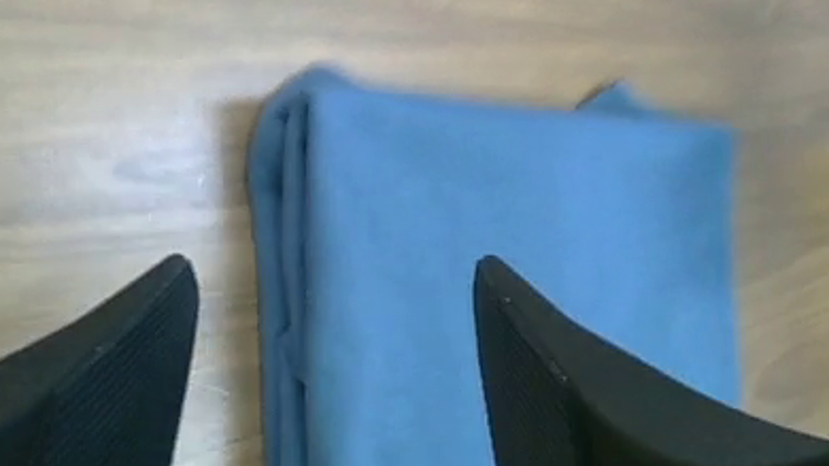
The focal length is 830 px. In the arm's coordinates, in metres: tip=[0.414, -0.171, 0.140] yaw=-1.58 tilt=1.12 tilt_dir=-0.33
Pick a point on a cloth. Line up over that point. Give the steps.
Cloth: at (385, 192)
Spot straight below the gripper: (115, 275)
Gap right in the image ~ 0.100 m
Gap up in the image ~ 0.032 m
Image right, in the arm's axes = (cos(yaw), sin(yaw)) = (cos(-1.58), sin(-1.58)) = (-0.009, -1.000)
Image up, in the arm's axes = (-sin(yaw), cos(yaw)) = (1.000, -0.009)
Move = gap right * image right + gap up * image up = 0.100 * (-0.009, -1.000) + 0.032 * (1.000, -0.009) = (0.031, -0.100) m
New position = tip + move = (0.414, -0.171) + (0.031, -0.100) = (0.445, -0.271) m
Length of the move = sqrt(0.031**2 + (-0.100)**2) = 0.105 m
Lined up already (within 0.02 m)? 0.105 >= 0.02, so no
